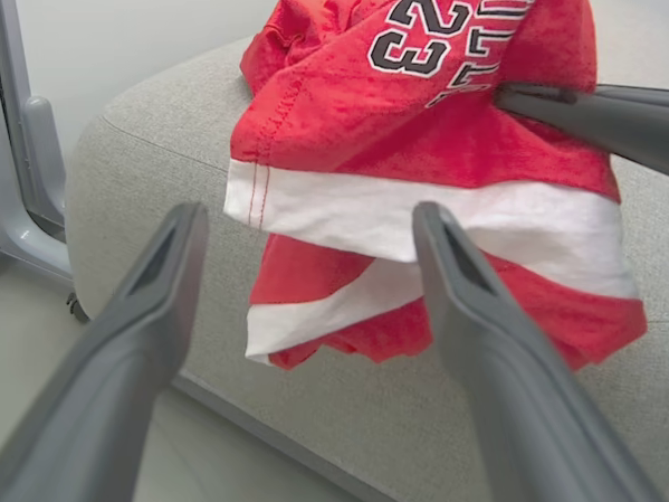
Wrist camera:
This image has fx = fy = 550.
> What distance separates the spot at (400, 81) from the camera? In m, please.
Roughly 0.183m.
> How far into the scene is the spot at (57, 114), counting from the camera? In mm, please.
The camera is 737mm from the spot at (57, 114).
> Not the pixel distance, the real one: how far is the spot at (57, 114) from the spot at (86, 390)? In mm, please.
787mm
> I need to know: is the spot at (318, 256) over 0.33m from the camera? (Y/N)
N
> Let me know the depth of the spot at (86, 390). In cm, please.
Approximately 6.8cm.
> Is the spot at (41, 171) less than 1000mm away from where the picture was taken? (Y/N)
Y
